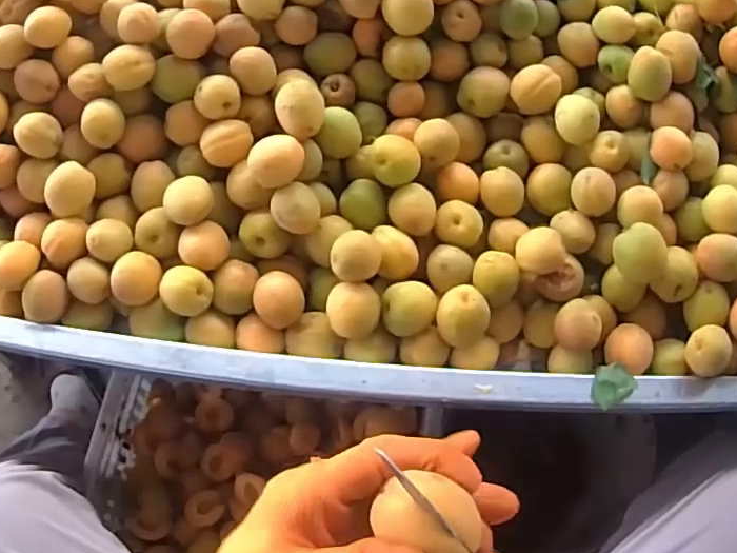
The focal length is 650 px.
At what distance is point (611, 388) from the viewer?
1.566ft

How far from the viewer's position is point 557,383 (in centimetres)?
47.8

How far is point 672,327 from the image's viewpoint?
52.4 centimetres

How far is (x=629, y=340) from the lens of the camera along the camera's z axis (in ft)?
1.62

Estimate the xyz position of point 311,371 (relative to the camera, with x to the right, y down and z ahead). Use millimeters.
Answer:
(-41, 71, 476)

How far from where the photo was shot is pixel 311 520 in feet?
0.81

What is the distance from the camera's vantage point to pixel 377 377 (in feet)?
1.57

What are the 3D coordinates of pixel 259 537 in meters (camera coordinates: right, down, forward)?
(-0.041, 0.109, 0.251)

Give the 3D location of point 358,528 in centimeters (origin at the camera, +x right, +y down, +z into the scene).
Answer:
(-0.1, 10.5, 25.6)

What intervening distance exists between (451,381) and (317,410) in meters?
0.28

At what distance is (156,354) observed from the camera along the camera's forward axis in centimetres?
48.5

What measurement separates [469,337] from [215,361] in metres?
0.20

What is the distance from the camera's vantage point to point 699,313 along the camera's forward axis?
1.633 feet

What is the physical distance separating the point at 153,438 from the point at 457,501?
52.7cm

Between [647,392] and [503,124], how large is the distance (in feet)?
0.88

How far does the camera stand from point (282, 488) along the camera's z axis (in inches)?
9.95
